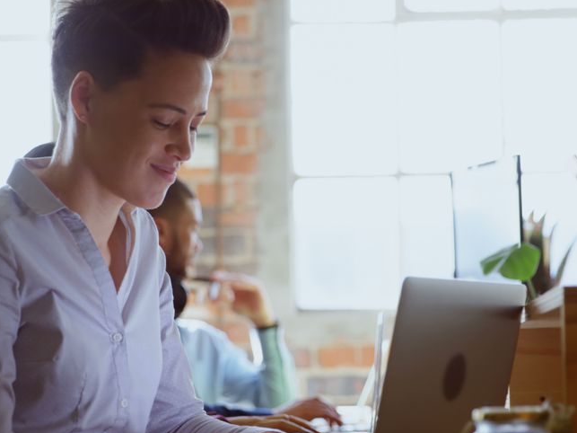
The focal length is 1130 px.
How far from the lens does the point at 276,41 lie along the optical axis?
12.9 ft

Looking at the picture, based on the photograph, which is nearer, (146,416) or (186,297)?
(146,416)

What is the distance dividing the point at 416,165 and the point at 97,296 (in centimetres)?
256

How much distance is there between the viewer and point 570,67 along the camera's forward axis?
13.0ft

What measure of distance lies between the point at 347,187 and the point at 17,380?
2594 mm

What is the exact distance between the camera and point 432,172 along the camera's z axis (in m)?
3.95

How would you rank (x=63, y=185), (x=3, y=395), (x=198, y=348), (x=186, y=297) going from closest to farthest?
(x=3, y=395) → (x=63, y=185) → (x=186, y=297) → (x=198, y=348)

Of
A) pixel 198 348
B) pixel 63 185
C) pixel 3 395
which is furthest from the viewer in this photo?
pixel 198 348

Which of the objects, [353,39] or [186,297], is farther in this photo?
[353,39]

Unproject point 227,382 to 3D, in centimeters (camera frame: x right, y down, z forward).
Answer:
(-21, 56, 379)

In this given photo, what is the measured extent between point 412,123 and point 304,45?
468 mm

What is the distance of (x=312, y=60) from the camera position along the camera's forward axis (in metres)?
3.99

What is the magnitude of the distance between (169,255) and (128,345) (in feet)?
5.93

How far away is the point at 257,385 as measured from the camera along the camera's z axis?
12.0ft

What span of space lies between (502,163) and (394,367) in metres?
0.83

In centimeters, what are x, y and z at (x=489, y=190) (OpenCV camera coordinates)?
(36, -5, 201)

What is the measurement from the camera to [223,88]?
12.8ft

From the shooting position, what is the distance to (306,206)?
395 centimetres

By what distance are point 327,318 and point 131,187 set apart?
241cm

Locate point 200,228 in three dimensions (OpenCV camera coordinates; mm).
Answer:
(-301, 41, 3849)

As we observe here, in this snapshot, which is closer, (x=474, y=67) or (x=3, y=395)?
(x=3, y=395)

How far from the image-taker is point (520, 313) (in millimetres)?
1405

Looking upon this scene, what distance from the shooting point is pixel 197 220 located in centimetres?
340
